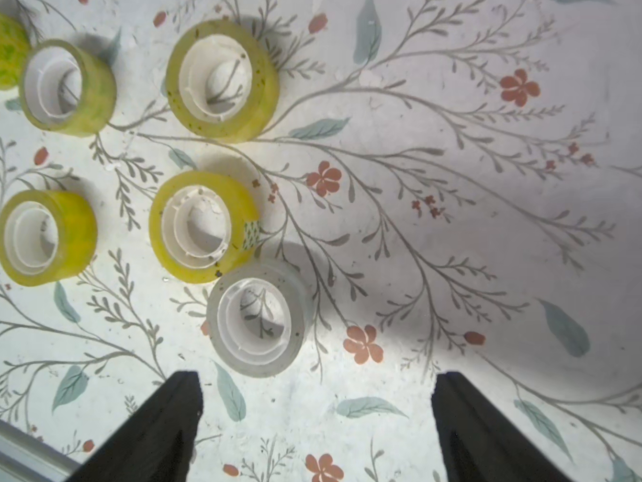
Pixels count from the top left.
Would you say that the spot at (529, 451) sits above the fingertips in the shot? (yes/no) No
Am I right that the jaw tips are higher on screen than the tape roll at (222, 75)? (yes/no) No
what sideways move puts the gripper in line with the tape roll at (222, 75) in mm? left 48
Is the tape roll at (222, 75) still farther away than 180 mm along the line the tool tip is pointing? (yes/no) No
